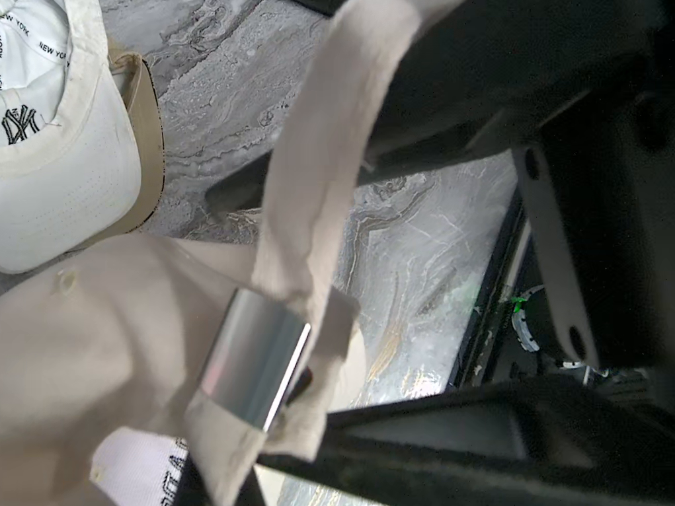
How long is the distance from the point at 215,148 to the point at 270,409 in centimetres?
41.6

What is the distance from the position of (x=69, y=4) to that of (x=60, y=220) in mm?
175

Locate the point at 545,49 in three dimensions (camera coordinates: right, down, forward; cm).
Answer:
(2.7, -2.7, 6.9)

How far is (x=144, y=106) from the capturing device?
0.36 metres

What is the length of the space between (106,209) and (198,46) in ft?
0.79

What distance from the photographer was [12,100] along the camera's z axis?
11.30 inches

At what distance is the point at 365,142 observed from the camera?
77mm

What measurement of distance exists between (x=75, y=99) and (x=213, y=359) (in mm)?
337

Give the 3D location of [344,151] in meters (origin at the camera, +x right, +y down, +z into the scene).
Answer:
(0.000, -0.016, 0.077)

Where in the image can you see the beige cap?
(24, 397)

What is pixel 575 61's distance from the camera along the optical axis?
68mm

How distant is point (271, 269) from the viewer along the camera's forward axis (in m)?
0.09

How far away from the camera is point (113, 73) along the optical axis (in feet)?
1.17

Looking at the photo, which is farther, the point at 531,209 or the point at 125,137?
the point at 125,137

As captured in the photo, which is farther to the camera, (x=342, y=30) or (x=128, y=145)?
(x=128, y=145)

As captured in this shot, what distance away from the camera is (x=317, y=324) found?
0.09m

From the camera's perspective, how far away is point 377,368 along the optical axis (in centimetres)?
42.6

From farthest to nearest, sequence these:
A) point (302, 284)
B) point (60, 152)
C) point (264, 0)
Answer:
point (264, 0) → point (60, 152) → point (302, 284)

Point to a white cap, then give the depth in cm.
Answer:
(9, 123), 28.8 cm
